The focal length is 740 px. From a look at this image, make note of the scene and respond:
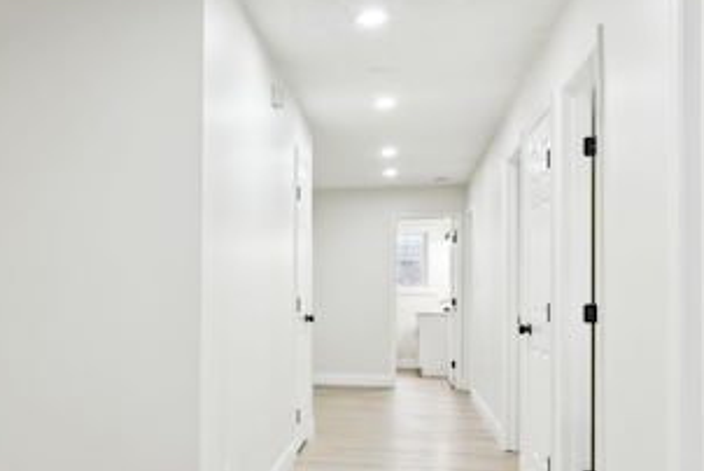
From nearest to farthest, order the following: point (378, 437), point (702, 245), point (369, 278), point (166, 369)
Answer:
point (702, 245) < point (166, 369) < point (378, 437) < point (369, 278)

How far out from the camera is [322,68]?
4714 mm

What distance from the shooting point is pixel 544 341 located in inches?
168

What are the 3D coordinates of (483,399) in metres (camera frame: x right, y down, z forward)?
(1.16, 1.52, 7.06)

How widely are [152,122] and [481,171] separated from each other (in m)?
5.46

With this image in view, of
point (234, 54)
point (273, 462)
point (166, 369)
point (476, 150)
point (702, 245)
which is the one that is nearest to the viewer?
point (702, 245)

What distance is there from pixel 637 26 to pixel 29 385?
8.09 feet

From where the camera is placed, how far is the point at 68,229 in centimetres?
273

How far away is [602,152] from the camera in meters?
3.02

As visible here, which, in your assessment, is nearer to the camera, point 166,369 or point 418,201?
point 166,369

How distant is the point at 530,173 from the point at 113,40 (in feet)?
8.97

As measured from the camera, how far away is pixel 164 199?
2707 millimetres

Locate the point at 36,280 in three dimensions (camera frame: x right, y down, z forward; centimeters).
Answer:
(-124, 17, 273)

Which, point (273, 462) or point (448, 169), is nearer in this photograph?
point (273, 462)

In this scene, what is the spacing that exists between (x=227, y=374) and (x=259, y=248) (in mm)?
941

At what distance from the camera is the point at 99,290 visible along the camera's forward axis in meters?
2.70

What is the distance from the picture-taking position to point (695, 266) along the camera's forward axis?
2.15 metres

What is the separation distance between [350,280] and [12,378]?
23.0 feet

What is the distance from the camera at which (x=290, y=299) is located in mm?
4788

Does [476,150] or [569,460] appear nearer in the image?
[569,460]

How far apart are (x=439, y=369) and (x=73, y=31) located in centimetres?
854

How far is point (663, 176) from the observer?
7.68 feet

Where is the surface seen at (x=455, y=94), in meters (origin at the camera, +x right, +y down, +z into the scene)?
(0.67, -0.96, 5.48)
